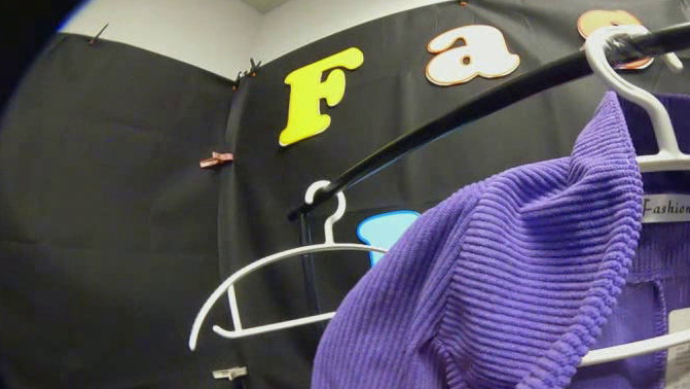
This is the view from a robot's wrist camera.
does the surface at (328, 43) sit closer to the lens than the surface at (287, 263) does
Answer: no
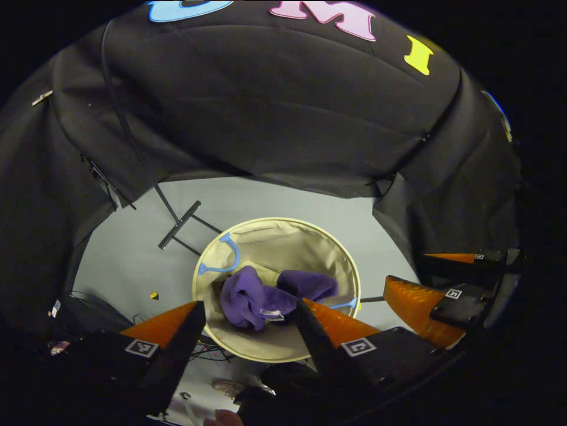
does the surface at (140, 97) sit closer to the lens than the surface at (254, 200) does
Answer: yes
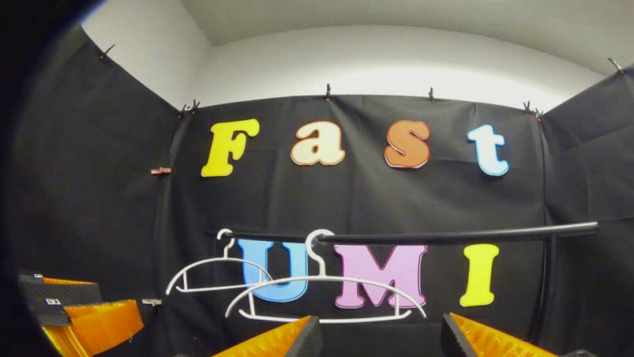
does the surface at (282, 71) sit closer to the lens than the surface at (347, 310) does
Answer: no
